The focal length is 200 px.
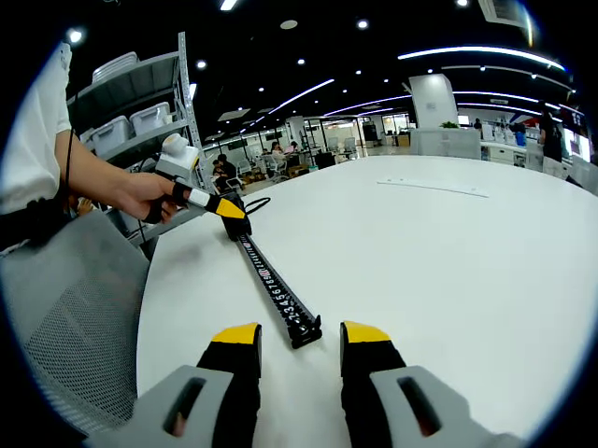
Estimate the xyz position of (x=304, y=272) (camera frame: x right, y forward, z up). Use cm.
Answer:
(0.3, 21.7, -4.5)

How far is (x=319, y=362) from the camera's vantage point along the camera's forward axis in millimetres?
114

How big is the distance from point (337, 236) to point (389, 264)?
0.096m

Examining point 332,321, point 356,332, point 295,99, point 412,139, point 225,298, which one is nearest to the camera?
point 356,332

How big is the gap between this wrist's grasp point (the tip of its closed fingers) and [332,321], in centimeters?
3.0

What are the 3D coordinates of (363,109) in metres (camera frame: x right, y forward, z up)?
(1.886, 5.060, 3.752)

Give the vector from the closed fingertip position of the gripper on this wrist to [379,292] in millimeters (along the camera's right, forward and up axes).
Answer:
(65, 35, 7)

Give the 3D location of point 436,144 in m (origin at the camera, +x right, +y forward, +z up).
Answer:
(0.719, 0.799, 0.465)

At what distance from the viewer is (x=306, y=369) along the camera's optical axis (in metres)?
0.110

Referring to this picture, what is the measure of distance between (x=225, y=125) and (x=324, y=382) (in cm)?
624.3

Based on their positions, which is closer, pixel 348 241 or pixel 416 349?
pixel 416 349

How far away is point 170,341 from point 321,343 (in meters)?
0.152

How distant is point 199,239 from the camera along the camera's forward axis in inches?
16.00

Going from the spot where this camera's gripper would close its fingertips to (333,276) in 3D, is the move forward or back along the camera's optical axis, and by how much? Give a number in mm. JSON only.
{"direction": "forward", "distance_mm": 72}

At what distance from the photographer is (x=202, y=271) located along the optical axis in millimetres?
269

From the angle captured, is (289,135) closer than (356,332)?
No

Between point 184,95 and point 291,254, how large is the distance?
119.1cm

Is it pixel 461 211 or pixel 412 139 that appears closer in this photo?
pixel 461 211

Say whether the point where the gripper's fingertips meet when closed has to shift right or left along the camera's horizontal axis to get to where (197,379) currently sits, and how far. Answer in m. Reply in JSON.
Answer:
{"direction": "left", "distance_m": 0.042}

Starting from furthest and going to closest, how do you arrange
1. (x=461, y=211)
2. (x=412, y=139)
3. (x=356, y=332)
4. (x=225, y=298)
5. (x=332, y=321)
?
1. (x=412, y=139)
2. (x=461, y=211)
3. (x=225, y=298)
4. (x=332, y=321)
5. (x=356, y=332)

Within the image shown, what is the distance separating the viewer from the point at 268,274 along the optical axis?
0.209 metres

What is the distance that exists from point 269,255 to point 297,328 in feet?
0.499

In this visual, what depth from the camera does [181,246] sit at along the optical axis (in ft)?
1.283

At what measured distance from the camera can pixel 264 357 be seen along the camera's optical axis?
0.125 meters

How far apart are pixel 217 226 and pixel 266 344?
1.276 feet

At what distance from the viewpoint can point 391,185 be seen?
1.484ft

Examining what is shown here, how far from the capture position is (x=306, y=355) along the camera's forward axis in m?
0.121
